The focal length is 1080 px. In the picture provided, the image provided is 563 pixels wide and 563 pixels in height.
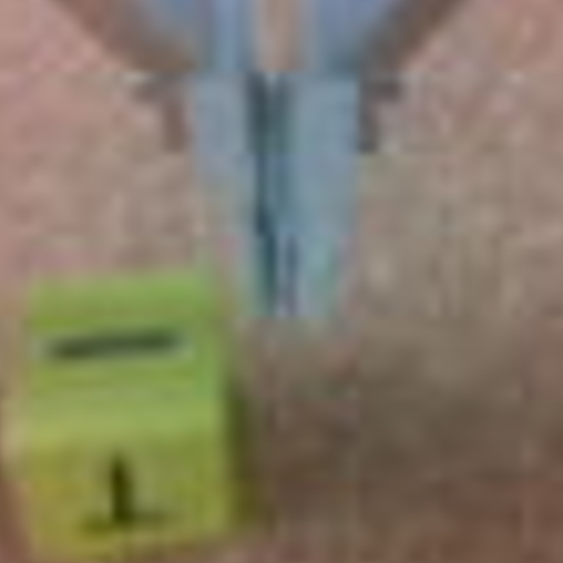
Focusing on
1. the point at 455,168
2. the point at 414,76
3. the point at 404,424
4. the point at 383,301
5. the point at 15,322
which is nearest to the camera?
the point at 15,322

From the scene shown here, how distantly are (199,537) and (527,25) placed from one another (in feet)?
0.57

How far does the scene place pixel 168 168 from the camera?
25.7 centimetres

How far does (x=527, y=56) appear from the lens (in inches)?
11.15

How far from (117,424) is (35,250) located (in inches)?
3.28

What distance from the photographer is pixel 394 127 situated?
0.871ft

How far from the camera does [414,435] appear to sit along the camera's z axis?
0.21 meters

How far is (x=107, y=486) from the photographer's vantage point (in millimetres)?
176

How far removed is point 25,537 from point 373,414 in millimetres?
68

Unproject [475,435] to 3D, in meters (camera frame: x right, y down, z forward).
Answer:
(0.037, 0.030, 0.207)

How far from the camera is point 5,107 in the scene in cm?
27.3

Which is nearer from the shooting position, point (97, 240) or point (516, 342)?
point (516, 342)

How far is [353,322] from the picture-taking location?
225mm

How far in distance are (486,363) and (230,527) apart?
63 millimetres

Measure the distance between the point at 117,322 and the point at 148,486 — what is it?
2.7 cm

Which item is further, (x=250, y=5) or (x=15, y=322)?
(x=250, y=5)

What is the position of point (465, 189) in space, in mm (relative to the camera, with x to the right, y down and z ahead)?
(43, -22, 251)

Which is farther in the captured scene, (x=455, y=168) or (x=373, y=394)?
(x=455, y=168)

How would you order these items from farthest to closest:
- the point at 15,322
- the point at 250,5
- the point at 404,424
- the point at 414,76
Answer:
the point at 250,5, the point at 414,76, the point at 404,424, the point at 15,322

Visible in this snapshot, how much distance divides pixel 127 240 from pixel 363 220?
53mm

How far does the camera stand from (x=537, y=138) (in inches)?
10.32

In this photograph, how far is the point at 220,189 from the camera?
0.531ft

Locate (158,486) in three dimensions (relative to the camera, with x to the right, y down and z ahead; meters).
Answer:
(-0.020, 0.033, 0.177)
